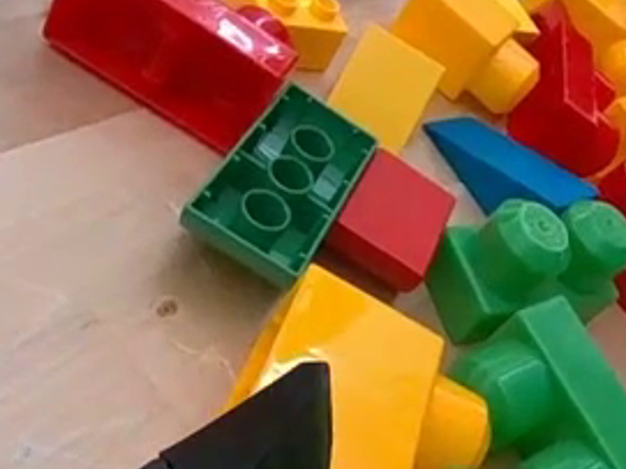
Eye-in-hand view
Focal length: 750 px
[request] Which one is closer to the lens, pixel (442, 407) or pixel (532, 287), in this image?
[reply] Pixel (442, 407)
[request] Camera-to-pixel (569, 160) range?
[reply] 294 millimeters
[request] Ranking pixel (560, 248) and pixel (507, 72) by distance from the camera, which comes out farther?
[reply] Pixel (507, 72)
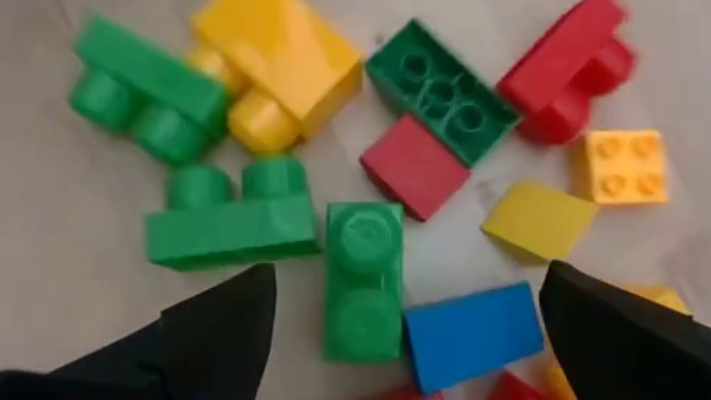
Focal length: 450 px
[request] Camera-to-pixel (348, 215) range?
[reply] 162 millimeters
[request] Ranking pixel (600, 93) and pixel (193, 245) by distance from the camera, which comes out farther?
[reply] Pixel (600, 93)
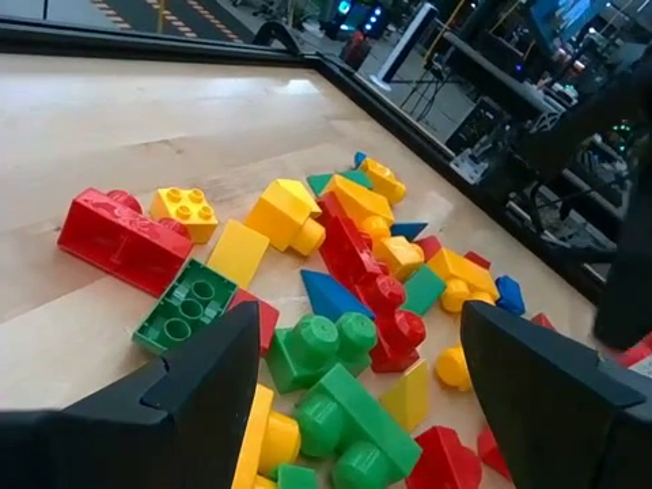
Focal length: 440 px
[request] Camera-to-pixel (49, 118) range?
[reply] 302 millimeters
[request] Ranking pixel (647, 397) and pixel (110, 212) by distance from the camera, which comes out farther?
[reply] Pixel (110, 212)
